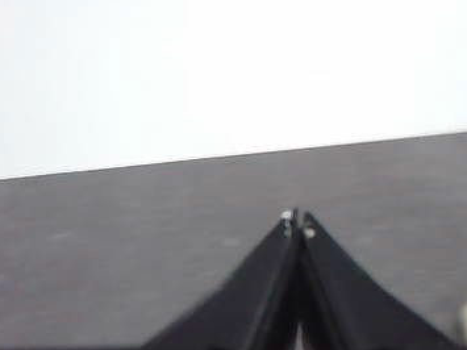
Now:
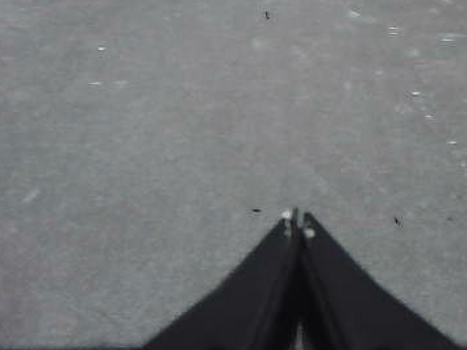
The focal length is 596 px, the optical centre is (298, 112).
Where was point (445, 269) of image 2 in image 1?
out of view
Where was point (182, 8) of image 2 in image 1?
[125, 299]
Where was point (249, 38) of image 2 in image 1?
hidden
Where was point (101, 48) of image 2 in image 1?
out of view
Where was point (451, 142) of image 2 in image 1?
out of view
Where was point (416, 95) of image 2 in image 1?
out of view
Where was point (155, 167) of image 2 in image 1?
out of view
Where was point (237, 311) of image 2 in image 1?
on the gripper
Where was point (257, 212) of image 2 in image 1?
out of view
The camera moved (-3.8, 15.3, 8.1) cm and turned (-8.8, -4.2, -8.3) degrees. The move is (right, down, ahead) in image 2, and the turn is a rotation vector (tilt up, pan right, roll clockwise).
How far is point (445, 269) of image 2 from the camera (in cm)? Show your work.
Same point in image 1: out of view, so can't triangulate
Depth ≈ 28.1 cm
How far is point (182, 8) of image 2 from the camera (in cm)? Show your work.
Same point in image 1: (125, 299)
Lens distortion: small
Without the rotation = (125, 299) rotated by (8.8, 4.2, 8.3) degrees = (159, 178)
Disparity in y = 178 - 8 = 170 px
Pixels from centre = 178 - 112 = 66 px
Depth = (focal length * move down - pixels from centre * move ahead) / disparity = (596 * 15.3 - 66 * 8.1) / 170 = (9118.8 - 534.6) / 170 = 8584.2 / 170 = 50.5 cm
